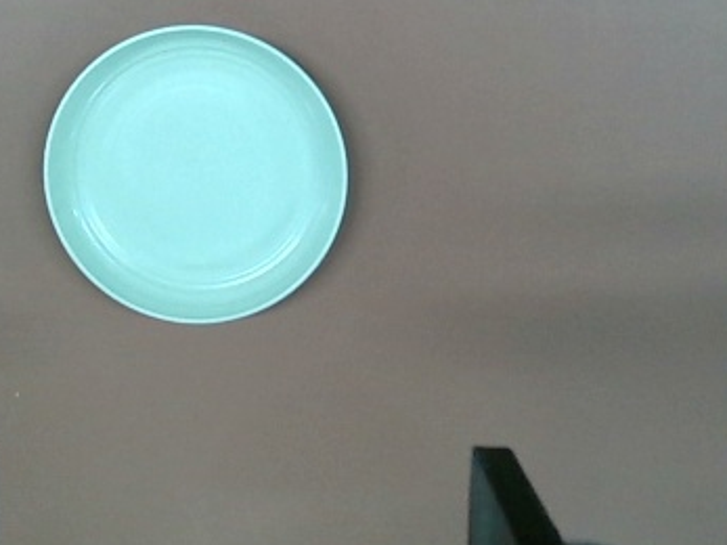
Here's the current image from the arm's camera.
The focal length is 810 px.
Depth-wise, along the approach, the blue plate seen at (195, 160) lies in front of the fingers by 390 millimetres.
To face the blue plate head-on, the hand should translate 51 millimetres left and 21 millimetres up.
